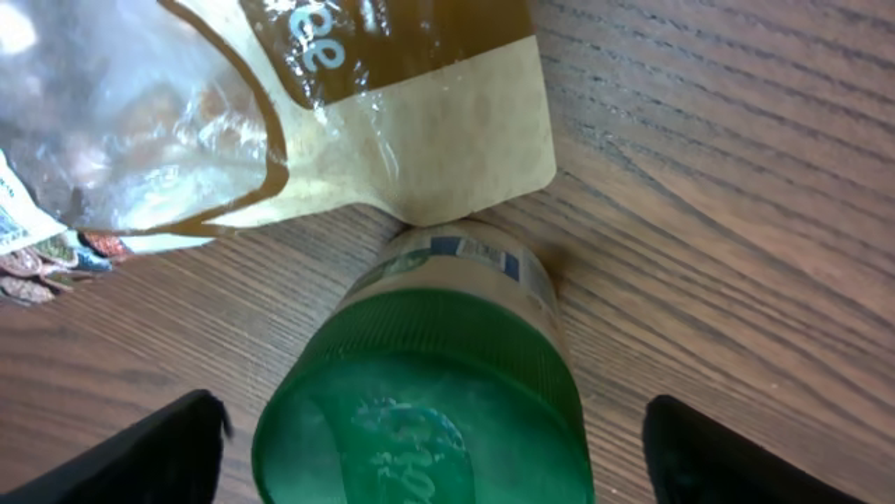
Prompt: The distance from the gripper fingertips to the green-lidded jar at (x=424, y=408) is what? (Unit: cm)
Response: About 2.0 cm

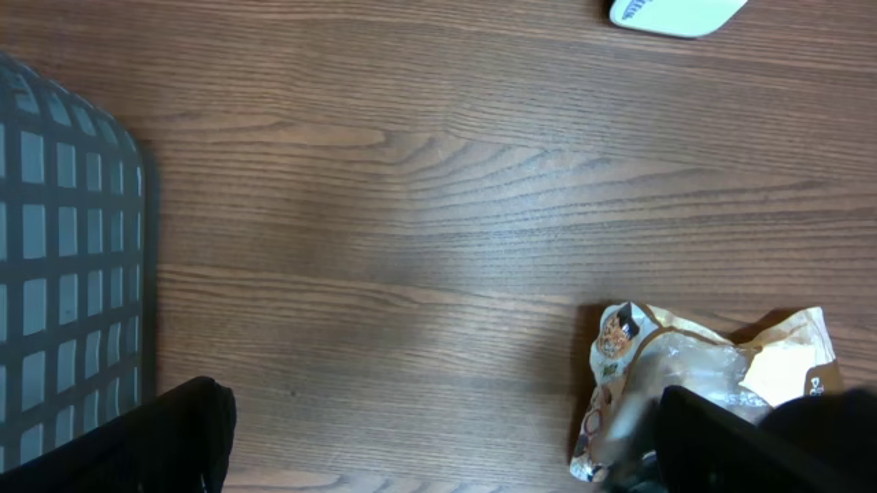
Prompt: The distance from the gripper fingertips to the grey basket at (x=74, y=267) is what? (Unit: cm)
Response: About 24.2 cm

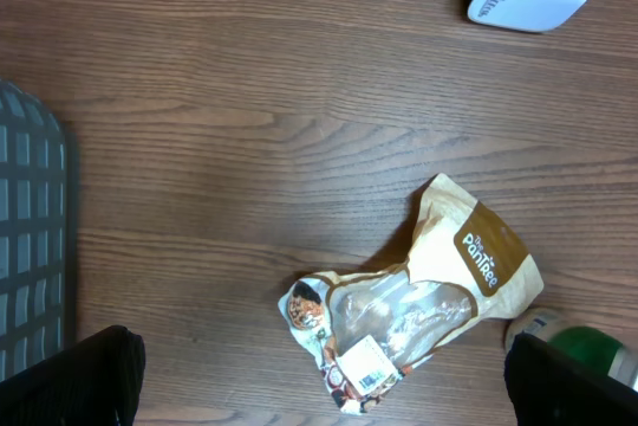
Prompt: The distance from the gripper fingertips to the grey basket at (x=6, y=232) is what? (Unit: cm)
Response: About 24.3 cm

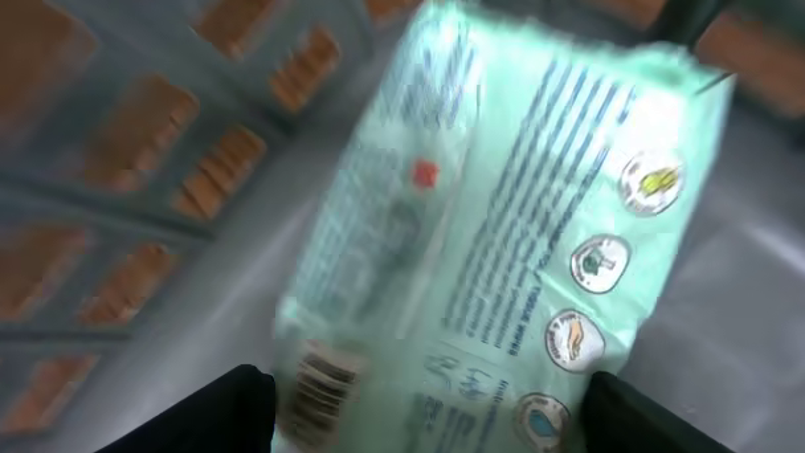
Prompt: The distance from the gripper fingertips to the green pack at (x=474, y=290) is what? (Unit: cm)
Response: About 2.6 cm

